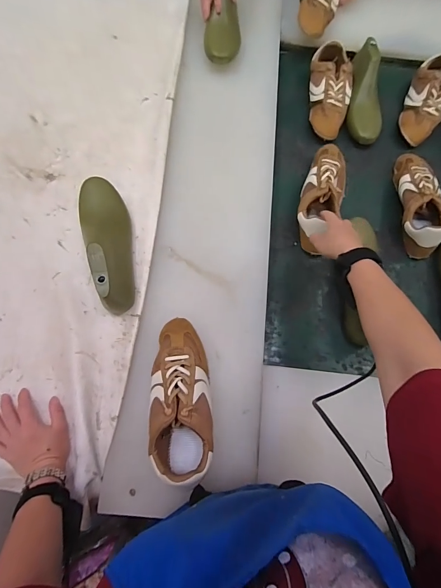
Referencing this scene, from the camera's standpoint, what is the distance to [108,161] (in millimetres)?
680

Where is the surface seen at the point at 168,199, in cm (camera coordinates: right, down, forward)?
(-10.7, -19.3, 64.8)

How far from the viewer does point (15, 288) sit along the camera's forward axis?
581mm

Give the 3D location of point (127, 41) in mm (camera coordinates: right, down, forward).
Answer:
(-226, -615, 774)

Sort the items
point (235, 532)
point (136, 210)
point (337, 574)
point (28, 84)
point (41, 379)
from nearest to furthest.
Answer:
point (337, 574)
point (235, 532)
point (41, 379)
point (136, 210)
point (28, 84)

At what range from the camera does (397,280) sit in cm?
69.0

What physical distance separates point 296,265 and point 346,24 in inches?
27.96

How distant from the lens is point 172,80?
0.73 m

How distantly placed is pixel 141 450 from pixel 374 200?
714 mm

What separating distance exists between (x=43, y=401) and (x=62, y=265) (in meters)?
0.24

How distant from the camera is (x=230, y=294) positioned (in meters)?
0.60

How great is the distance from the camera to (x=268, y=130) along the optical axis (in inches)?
28.02

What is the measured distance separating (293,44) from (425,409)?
941mm

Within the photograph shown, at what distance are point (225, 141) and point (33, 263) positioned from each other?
0.47 metres

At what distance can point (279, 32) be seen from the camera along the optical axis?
81.3 centimetres

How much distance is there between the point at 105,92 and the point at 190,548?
0.83m

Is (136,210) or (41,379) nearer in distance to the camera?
(41,379)

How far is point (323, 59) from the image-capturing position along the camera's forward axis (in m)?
0.77

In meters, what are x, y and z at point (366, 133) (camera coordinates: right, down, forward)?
(0.351, -0.384, 0.762)

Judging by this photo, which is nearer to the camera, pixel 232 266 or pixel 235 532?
pixel 235 532

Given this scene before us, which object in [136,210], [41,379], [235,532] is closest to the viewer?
[235,532]

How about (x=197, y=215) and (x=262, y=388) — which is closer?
(x=262, y=388)

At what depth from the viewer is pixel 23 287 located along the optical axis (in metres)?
0.58
